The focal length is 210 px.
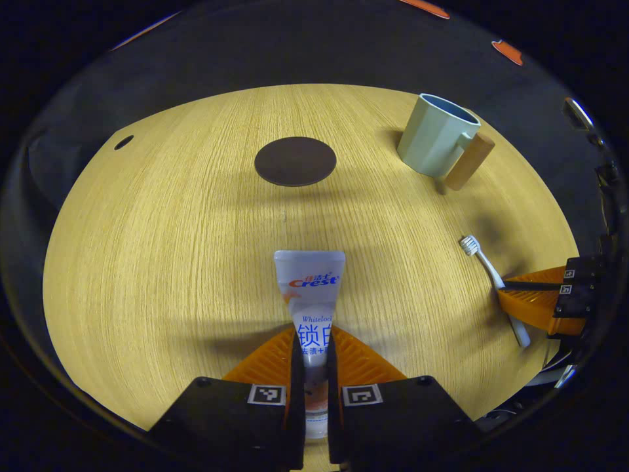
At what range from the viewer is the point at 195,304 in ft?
0.499

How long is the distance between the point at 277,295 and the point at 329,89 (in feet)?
1.446

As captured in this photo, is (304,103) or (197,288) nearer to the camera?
(197,288)

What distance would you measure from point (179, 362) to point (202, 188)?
0.207 meters

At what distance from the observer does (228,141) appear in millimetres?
243

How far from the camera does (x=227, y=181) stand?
21.1cm

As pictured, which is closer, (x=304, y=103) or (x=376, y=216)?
(x=376, y=216)

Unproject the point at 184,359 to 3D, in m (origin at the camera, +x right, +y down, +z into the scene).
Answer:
(-0.115, 0.123, 0.128)

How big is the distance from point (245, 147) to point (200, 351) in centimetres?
26.2

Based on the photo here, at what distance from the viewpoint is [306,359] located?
0.296ft

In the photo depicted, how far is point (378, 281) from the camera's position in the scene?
171mm

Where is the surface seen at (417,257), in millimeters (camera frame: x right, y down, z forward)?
(99, 23, 183)

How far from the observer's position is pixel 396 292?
167 millimetres

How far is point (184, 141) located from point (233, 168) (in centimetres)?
13.6

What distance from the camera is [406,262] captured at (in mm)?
180

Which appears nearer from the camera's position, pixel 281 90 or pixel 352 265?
pixel 352 265

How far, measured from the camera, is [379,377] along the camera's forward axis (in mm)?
67

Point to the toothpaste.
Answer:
[311,308]
